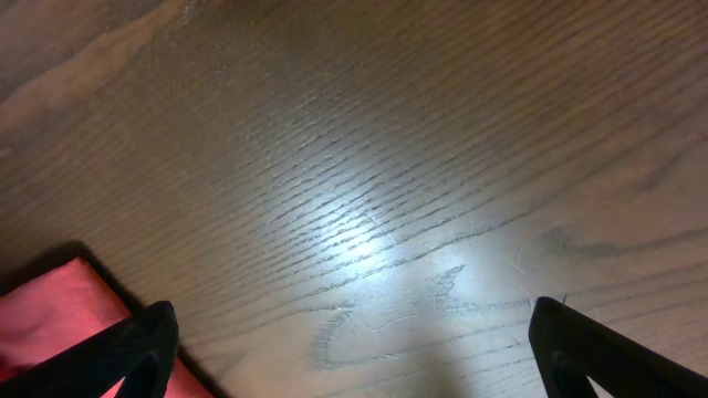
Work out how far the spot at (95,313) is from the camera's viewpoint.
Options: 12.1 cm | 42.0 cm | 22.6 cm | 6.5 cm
22.6 cm
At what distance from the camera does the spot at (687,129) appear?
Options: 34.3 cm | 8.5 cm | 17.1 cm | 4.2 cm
17.1 cm
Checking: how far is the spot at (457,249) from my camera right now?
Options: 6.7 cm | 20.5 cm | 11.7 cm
20.5 cm
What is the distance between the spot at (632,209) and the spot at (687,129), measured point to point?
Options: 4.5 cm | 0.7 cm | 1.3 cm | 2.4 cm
4.5 cm
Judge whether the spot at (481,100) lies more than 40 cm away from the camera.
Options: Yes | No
No
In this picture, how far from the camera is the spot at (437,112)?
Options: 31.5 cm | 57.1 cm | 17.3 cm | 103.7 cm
17.3 cm
